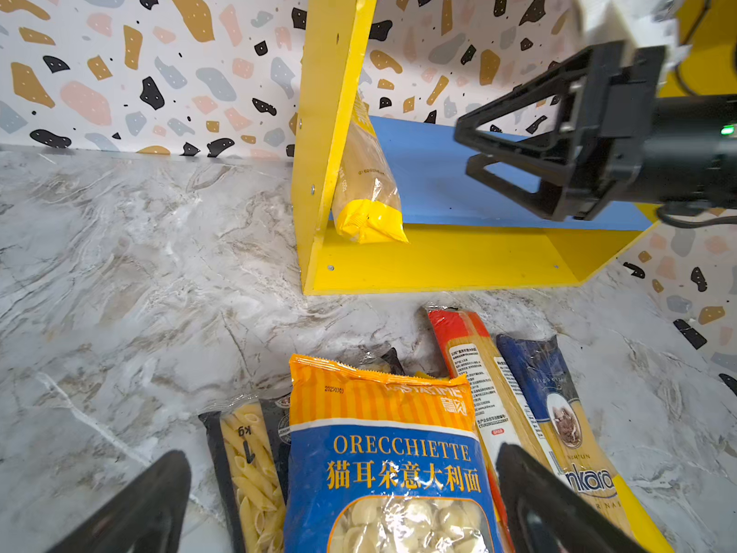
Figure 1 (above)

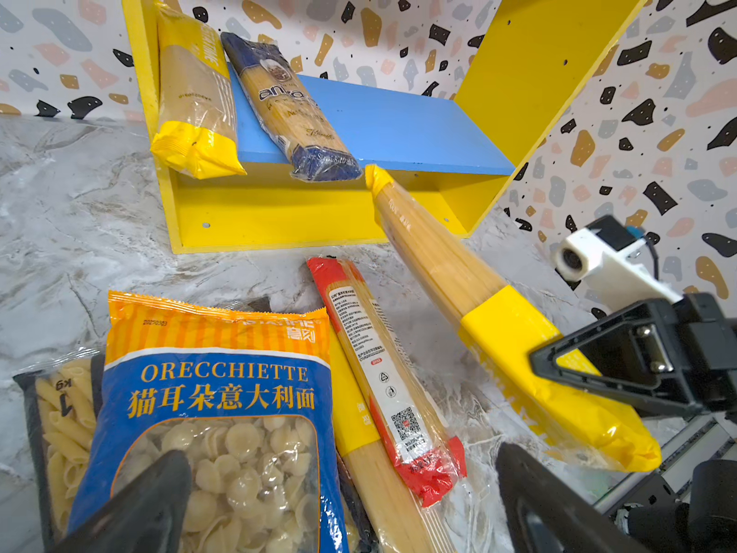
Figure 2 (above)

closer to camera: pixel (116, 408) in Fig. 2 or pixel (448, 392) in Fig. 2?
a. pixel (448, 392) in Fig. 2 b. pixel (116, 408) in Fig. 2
b. pixel (116, 408) in Fig. 2
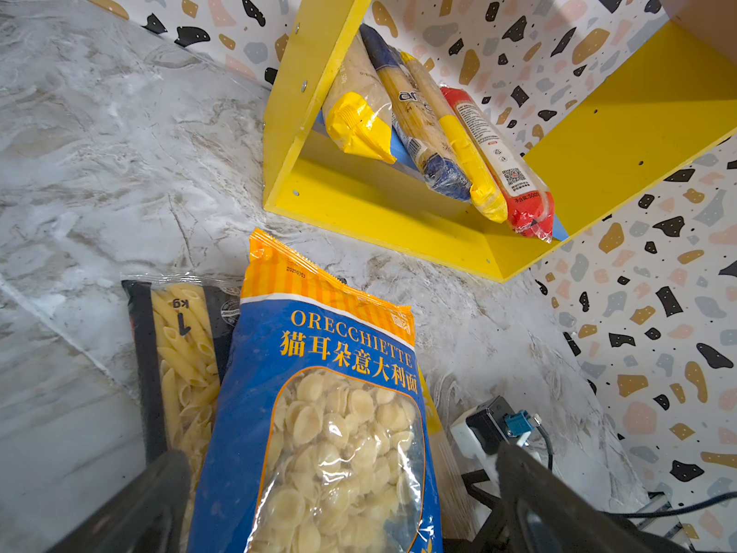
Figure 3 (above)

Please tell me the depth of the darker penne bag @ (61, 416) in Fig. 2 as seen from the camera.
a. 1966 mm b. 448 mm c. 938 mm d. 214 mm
d. 214 mm
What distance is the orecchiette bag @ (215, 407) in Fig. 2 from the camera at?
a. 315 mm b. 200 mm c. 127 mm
b. 200 mm
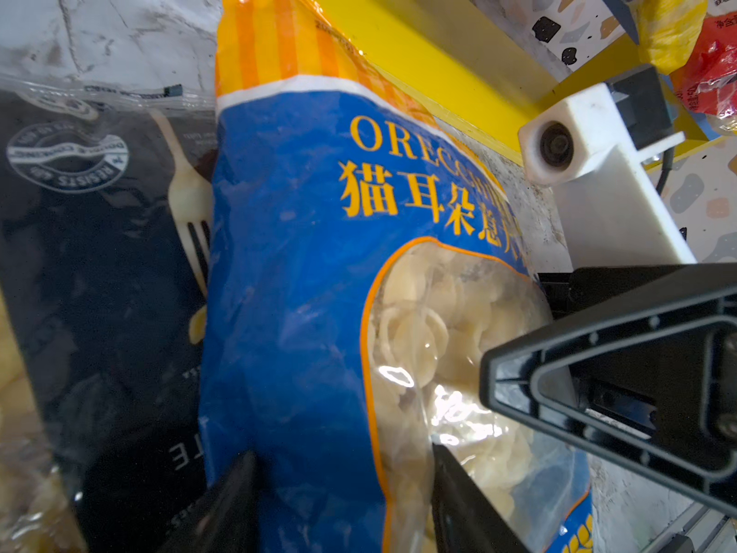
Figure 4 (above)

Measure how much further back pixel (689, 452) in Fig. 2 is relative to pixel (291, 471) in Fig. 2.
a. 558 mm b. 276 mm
b. 276 mm
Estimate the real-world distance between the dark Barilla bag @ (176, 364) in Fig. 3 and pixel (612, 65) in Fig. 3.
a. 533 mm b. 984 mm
b. 984 mm
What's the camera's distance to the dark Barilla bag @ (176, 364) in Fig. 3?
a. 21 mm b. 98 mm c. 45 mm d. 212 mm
d. 212 mm
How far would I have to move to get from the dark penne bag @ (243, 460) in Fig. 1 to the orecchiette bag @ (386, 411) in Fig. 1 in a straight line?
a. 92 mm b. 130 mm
b. 130 mm
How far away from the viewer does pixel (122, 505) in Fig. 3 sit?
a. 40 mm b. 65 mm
b. 65 mm
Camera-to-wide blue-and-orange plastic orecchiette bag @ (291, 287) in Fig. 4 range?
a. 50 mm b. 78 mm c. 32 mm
b. 78 mm
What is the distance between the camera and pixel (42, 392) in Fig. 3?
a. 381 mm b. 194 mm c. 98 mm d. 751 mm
b. 194 mm
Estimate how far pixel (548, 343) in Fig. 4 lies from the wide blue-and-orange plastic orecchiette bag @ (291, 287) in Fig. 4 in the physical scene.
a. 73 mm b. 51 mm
a. 73 mm
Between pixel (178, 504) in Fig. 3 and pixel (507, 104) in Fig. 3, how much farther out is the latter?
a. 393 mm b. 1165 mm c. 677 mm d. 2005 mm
c. 677 mm
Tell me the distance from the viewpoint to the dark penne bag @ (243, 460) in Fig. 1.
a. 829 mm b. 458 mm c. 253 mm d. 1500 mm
c. 253 mm
